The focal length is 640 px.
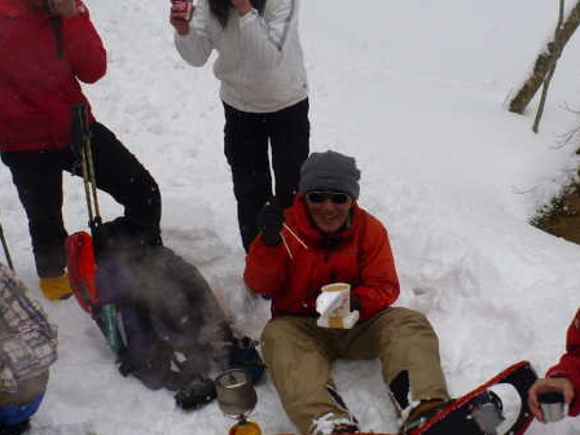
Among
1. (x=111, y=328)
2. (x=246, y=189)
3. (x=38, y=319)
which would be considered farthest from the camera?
(x=246, y=189)

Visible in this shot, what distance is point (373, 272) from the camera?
3603mm

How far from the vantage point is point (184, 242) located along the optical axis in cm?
500

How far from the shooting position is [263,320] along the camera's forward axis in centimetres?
420

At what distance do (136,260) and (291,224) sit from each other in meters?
1.00

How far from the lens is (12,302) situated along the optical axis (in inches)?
115

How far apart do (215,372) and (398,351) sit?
1079 millimetres

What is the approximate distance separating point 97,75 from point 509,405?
3.02m

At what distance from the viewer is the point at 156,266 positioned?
3858 mm

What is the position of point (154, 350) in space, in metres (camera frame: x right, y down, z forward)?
(-0.78, 0.76, 3.66)

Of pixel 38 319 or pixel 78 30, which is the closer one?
pixel 38 319

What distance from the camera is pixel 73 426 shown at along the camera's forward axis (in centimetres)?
318

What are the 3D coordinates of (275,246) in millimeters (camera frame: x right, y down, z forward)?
(-83, 157, 3459)

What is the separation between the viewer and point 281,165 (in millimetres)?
4177

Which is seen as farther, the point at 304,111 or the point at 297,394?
the point at 304,111

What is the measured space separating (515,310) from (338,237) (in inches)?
47.1

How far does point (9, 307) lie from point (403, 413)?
1910mm

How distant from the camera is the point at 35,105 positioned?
3.83 metres

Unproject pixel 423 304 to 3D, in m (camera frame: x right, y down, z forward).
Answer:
(0.85, 0.56, 4.17)

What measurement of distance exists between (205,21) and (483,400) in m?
2.65

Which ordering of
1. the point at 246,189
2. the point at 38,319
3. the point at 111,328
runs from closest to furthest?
the point at 38,319, the point at 111,328, the point at 246,189

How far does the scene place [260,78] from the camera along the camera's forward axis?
387cm
